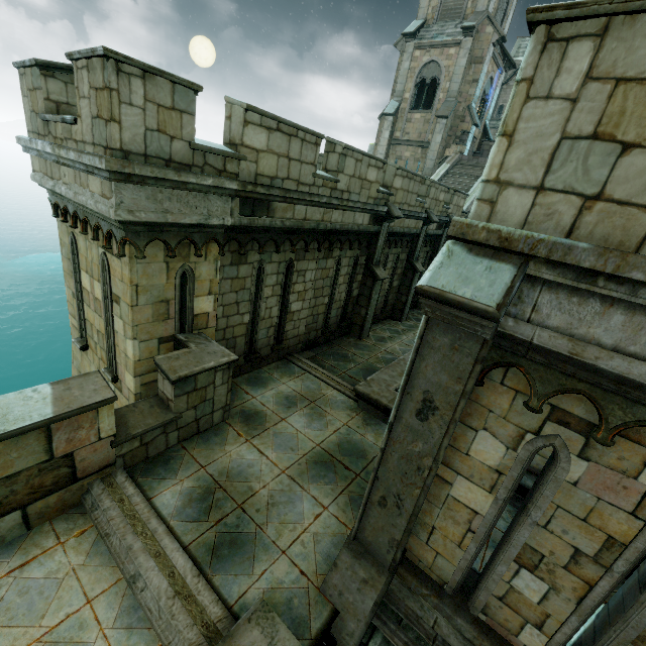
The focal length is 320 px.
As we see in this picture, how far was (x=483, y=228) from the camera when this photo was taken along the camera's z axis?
2580 millimetres

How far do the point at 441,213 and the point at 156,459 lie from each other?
46.5ft

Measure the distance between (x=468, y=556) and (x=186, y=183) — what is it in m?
6.42

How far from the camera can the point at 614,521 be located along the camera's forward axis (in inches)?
109

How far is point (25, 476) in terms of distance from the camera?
418 cm

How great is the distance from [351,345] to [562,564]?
865 centimetres

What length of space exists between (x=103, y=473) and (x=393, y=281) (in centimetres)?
1159

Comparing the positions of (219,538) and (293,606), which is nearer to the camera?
(293,606)

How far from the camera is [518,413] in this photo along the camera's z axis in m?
3.07

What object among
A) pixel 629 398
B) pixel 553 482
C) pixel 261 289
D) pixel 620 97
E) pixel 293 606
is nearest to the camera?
pixel 620 97

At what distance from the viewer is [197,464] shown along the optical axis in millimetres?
5695

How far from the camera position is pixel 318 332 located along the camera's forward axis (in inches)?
420

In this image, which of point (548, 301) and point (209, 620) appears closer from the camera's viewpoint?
point (548, 301)

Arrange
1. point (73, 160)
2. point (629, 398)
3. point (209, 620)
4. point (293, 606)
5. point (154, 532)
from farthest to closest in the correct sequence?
point (73, 160) → point (154, 532) → point (293, 606) → point (209, 620) → point (629, 398)

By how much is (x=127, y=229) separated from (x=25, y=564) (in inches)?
185

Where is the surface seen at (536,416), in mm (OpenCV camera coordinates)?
(1969, 861, 2979)

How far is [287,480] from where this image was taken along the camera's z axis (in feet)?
18.8

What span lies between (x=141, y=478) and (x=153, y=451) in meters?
0.48

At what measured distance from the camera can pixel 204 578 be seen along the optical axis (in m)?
4.05

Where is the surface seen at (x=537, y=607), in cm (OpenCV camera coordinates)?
(220, 292, 331)

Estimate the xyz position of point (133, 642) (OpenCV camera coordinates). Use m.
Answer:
(-2.15, 3.63, 3.67)

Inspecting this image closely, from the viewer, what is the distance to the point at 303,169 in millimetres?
7148

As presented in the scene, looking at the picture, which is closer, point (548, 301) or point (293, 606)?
point (548, 301)
